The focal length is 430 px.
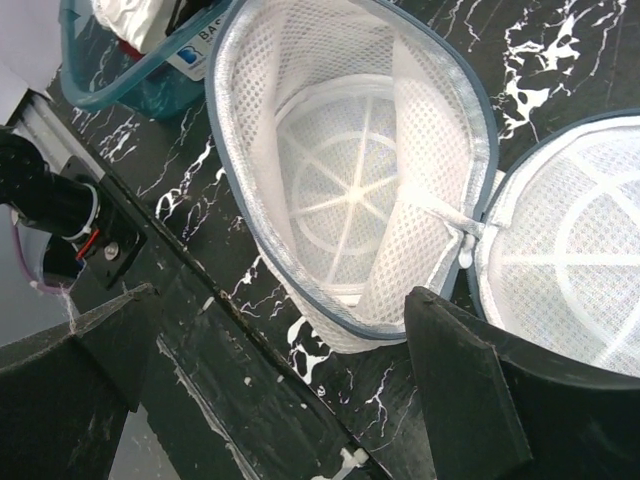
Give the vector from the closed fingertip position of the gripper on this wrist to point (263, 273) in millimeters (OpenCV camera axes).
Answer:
(-32, 8, 197)

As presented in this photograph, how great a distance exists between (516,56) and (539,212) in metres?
0.133

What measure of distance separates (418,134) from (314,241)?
0.115m

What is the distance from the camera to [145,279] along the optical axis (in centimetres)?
41.4

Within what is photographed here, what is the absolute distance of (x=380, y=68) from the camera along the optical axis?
299 millimetres

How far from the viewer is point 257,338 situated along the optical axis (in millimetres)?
344

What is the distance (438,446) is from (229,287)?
0.869 feet

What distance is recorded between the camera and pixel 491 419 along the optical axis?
0.277 feet

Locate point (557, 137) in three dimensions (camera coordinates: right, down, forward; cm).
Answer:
(12.3, -5.3, 22.9)

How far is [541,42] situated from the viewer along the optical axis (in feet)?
0.947

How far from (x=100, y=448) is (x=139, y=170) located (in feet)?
1.326

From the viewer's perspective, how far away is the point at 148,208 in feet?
1.430

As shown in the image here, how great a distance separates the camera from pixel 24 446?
7.3 centimetres

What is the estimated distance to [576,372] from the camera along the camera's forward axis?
0.075 metres

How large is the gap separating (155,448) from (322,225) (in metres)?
0.231

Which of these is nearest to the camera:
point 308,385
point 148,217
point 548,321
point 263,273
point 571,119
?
point 548,321

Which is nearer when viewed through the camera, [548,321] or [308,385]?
[548,321]

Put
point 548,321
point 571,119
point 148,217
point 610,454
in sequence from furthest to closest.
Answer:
1. point 148,217
2. point 571,119
3. point 548,321
4. point 610,454

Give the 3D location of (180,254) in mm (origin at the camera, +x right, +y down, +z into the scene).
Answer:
(-133, 14, 407)

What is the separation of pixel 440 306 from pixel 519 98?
22.0cm

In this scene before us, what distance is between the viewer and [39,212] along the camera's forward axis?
0.400 m

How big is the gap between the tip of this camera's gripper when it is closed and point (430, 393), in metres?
0.057

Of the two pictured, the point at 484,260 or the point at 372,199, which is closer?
the point at 484,260

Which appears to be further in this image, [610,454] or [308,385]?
[308,385]

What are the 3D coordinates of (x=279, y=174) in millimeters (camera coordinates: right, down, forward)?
(-22, -35, 233)

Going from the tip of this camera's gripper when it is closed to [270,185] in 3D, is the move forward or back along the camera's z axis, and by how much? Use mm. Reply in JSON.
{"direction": "forward", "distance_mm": 72}

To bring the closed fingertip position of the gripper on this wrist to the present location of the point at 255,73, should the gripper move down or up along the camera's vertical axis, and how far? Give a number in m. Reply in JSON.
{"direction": "up", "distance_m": 0.108}
